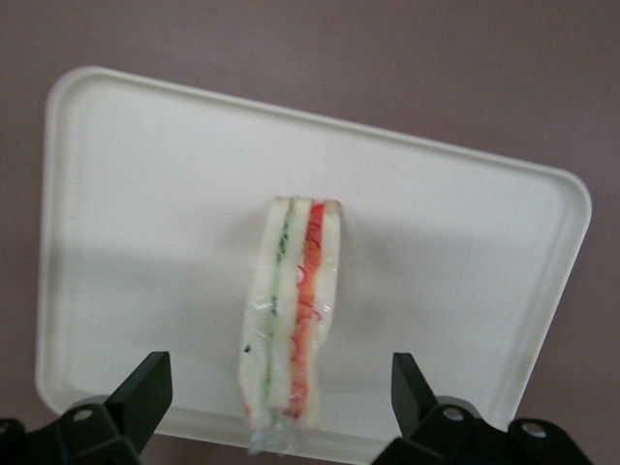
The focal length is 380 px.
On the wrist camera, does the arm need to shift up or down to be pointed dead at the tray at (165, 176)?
up

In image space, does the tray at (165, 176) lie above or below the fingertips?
above

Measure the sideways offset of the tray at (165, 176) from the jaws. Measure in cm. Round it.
left by 9

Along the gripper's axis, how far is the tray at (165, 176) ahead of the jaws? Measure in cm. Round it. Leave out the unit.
11

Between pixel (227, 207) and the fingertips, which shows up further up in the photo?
pixel (227, 207)

